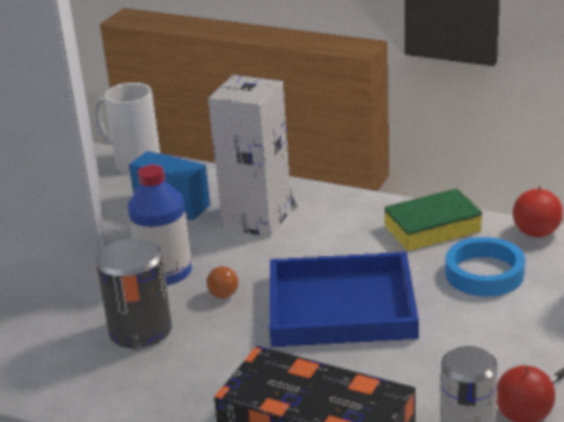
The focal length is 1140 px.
[request] is the spot at pixel (282, 148) further away than 3.5m from cam
True or false?
[reply] false
[request] The spot at pixel (488, 369) and the spot at pixel (366, 176): how much farther off is the second one, in metres?
[reply] approximately 1.87m
[request] What's the range from the camera to the can seen at (133, 293), in metres?
[reply] approximately 1.27m
[request] Who is nearer to the camera, the box seen at (316, 414) or the spot at pixel (353, 334)?
[reply] the box seen at (316, 414)
[request] Along the viewing direction, how far away is the tray seen at (341, 299), in metres?
[reply] approximately 1.37m
[request] Find the distance between the spot at pixel (305, 326) and the camera. Answer in metres.
[reply] approximately 1.29m
